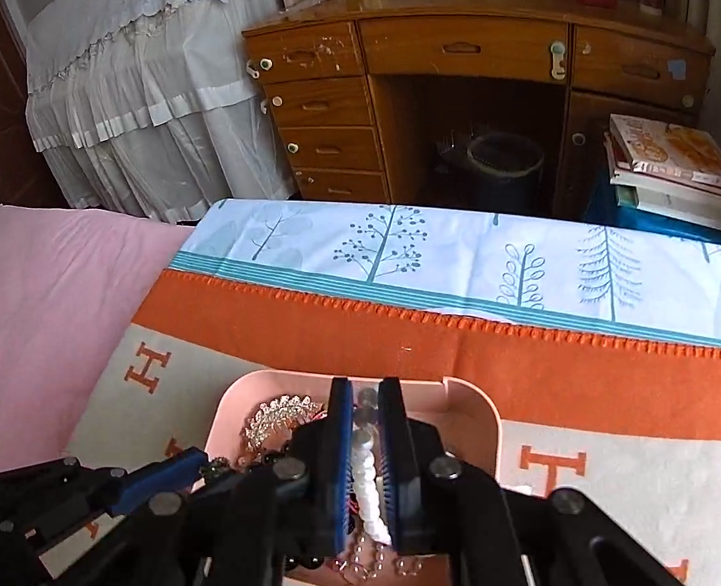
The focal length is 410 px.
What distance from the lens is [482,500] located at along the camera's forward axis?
0.066m

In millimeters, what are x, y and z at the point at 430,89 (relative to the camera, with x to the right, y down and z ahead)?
(216, -626, 1112)

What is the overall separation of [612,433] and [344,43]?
961mm

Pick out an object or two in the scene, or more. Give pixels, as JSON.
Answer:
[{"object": "pearls", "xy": [367, 481]}]

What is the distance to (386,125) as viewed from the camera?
1051mm

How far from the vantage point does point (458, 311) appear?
30.7 centimetres

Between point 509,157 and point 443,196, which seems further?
point 443,196

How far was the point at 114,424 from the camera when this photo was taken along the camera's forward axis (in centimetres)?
30.0

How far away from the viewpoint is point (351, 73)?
2.989ft

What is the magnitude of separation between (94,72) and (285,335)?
1.450m

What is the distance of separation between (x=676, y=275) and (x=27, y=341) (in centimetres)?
99.8

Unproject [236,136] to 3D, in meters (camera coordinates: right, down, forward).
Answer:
(-0.386, -0.485, 1.145)

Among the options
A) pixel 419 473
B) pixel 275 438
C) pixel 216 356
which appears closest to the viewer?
pixel 419 473

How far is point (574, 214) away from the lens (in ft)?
3.137

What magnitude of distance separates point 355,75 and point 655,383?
3.100 ft

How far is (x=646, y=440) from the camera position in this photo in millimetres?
207

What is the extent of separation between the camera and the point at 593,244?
31.9cm

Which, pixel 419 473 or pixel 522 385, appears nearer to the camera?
pixel 419 473
